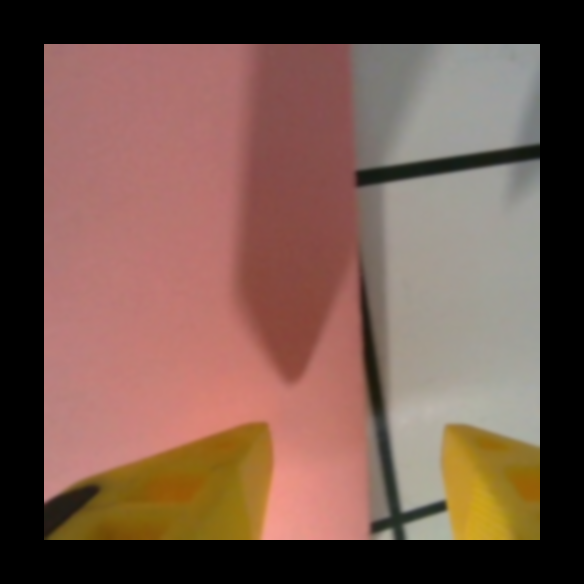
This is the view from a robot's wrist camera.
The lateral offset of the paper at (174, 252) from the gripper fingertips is 4 centimetres left.
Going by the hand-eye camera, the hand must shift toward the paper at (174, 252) up.
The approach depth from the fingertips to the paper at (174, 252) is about 2 centimetres.
